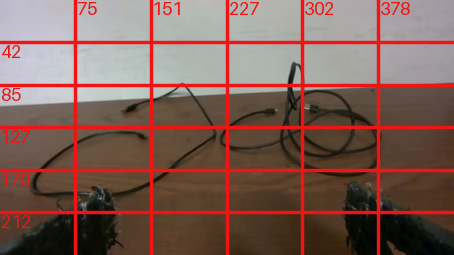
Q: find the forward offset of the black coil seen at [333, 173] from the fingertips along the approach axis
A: Roughly 0.201 m.
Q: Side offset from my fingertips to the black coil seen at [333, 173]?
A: Right 0.155 m.
